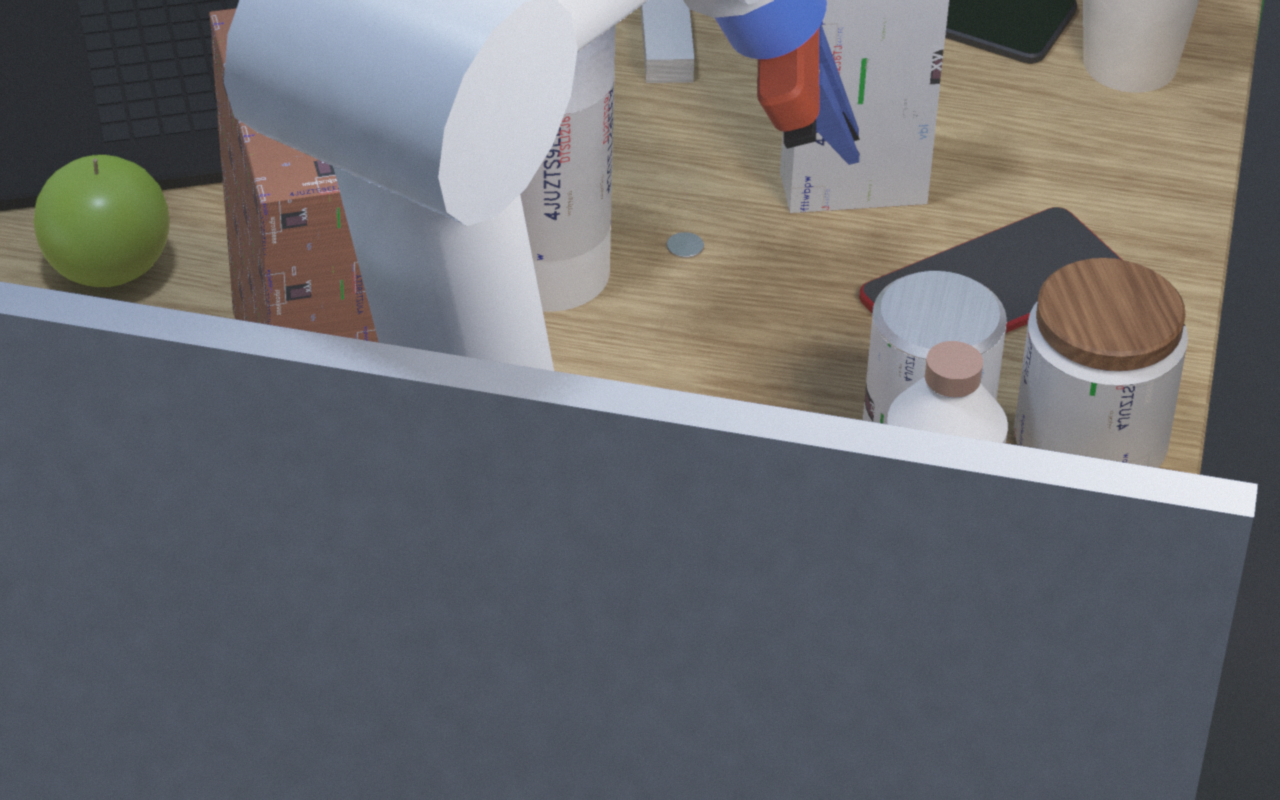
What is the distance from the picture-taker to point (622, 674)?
1.590 meters

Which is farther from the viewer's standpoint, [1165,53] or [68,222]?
[1165,53]

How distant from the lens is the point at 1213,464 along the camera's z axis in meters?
3.244

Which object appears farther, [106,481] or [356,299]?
[356,299]

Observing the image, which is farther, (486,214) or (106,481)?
(106,481)

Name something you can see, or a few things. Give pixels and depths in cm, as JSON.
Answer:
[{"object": "coin", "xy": [685, 245], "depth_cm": 209.0}]

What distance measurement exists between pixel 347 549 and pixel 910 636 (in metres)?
0.262

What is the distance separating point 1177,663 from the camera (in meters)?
1.509

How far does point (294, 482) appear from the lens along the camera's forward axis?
5.082 feet

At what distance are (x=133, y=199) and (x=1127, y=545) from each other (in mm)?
766

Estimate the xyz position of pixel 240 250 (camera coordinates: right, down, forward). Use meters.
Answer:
(-0.225, -0.084, 1.926)

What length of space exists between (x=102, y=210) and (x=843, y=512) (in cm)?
67.2

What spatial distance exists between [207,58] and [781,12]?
50.9cm

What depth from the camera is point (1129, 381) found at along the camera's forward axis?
1.884m

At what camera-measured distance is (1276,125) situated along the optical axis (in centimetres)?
362.4

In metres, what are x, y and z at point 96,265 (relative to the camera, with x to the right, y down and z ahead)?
(-0.320, -0.079, 2.012)

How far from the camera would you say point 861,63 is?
6.704 feet

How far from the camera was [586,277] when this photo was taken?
6.689ft
